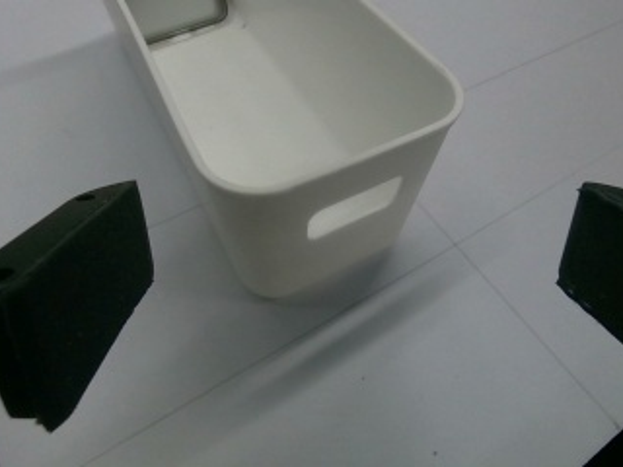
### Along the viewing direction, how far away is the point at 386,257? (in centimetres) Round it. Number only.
22

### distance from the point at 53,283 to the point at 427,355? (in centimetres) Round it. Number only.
16

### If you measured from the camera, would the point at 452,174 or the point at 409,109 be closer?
point at 409,109

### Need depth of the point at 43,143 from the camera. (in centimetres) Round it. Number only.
26

